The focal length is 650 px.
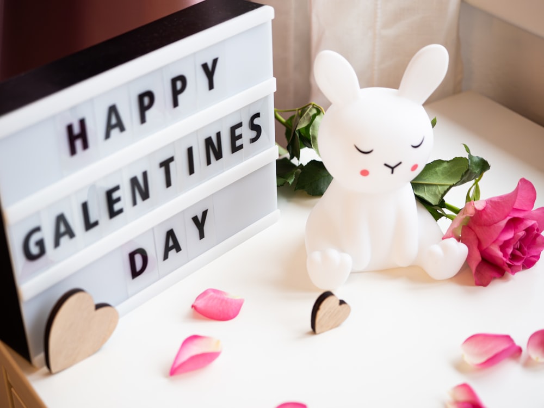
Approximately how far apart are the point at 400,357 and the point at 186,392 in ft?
0.68

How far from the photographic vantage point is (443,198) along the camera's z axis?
2.56 feet

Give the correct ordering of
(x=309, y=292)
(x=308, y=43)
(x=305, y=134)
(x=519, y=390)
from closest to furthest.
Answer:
(x=519, y=390)
(x=309, y=292)
(x=305, y=134)
(x=308, y=43)

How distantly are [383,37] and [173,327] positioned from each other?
613mm

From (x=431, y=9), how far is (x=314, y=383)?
67cm

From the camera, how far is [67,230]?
1.95 ft

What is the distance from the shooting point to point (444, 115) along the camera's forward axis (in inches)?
41.0

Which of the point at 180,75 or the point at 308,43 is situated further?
the point at 308,43

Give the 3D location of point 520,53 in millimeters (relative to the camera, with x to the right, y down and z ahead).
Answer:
(398, -242, 1048)

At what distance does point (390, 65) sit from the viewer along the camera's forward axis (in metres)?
1.08

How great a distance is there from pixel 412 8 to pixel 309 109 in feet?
1.07

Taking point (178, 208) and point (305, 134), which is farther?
point (305, 134)

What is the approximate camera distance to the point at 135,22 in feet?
2.95

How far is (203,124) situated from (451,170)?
30 cm

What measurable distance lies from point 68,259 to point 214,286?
17 cm

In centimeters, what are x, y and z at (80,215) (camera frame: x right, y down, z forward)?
(-18, 1, 60)

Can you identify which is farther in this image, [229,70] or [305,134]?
[305,134]

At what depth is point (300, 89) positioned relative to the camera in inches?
45.1

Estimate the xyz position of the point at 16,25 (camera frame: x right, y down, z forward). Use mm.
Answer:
(-360, -250, 918)

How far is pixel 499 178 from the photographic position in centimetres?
88

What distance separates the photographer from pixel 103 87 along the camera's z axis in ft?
1.87

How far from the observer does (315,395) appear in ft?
1.95

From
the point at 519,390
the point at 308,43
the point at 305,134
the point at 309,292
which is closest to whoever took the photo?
the point at 519,390
